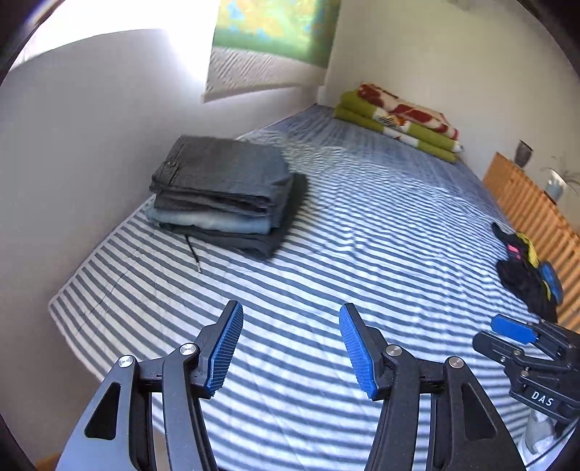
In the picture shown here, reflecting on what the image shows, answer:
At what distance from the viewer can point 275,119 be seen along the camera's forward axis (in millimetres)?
1100

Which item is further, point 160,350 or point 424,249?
point 424,249

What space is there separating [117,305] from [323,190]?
64.2 cm

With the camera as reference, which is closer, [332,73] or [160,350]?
[160,350]

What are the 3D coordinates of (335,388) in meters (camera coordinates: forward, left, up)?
(0.289, -0.069, -0.220)

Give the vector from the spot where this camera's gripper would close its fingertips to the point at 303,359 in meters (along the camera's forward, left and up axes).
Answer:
(0.192, -0.021, -0.144)

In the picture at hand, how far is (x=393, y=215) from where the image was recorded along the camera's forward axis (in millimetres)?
649

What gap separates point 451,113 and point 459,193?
1.077 m

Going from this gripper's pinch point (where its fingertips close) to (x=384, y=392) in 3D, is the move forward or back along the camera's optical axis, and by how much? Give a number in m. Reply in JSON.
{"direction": "back", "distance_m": 0.068}

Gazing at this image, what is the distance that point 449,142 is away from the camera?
1.234 m

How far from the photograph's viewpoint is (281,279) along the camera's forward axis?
43.2 cm

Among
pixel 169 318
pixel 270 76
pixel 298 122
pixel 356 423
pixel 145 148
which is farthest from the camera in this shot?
pixel 298 122

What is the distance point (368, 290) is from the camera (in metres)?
0.434

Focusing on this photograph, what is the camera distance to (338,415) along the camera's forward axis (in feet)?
0.844

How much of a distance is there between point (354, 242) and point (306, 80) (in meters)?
1.149

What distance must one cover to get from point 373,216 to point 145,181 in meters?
0.649

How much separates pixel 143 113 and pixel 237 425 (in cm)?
64.3

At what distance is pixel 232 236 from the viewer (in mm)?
466

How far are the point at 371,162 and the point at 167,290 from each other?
96.3 cm

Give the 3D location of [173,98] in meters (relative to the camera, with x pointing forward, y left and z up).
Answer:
(0.422, 0.308, 0.388)

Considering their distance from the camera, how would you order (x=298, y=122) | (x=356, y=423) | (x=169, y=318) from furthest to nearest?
(x=298, y=122) → (x=169, y=318) → (x=356, y=423)

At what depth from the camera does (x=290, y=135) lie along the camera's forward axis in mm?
1044

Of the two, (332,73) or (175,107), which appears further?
(332,73)

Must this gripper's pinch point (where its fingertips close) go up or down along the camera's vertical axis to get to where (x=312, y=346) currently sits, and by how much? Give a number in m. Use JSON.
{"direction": "down", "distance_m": 0.130}

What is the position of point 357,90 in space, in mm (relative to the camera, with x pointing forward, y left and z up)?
(1290, -489, 1158)

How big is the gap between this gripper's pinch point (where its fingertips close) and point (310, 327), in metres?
0.261

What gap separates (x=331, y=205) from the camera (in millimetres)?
633
